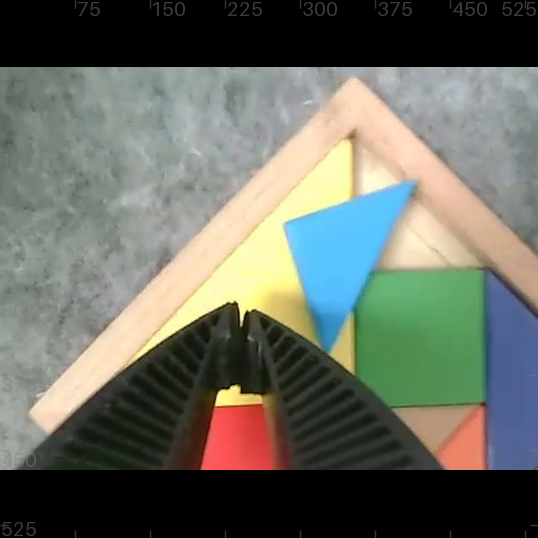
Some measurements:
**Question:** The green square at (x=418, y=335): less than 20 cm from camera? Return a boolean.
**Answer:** true

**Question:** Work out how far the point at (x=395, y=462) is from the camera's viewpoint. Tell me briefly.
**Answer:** Close to 8.4 cm.

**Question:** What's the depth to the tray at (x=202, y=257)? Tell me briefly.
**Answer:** About 14.2 cm.

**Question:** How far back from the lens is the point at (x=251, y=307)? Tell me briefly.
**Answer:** It's about 14.5 cm away.

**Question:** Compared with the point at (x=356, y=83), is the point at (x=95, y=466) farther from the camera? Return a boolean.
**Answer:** false

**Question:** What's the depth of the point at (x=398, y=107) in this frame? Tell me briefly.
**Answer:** The point at (x=398, y=107) sits about 14.9 cm away.

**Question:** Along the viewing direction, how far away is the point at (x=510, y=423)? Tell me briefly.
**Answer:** Estimated at 15.3 cm.

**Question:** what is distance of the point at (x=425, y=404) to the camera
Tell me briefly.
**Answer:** 15.1 cm or so.

